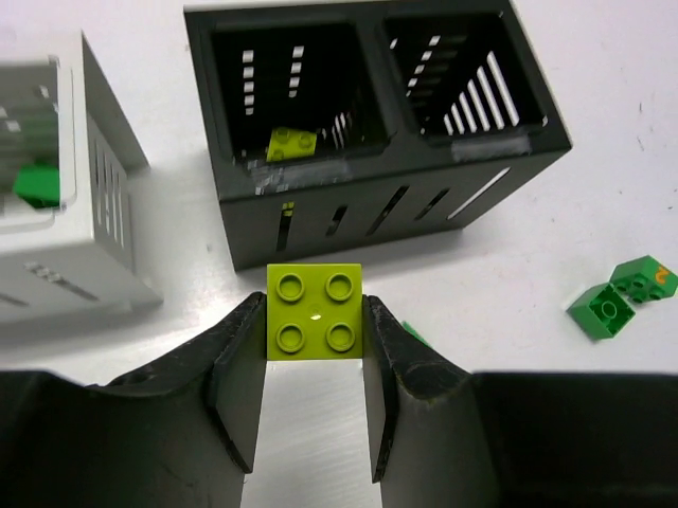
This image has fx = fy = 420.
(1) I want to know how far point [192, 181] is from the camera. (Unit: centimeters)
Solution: Roughly 31.8 cm
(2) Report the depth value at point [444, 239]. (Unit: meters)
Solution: Roughly 0.339 m
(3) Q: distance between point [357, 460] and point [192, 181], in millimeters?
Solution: Roughly 235 mm
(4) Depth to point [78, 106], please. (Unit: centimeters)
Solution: Roughly 18.2 cm
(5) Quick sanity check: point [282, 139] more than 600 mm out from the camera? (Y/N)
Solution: N
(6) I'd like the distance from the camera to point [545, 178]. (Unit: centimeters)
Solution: Roughly 37.4 cm
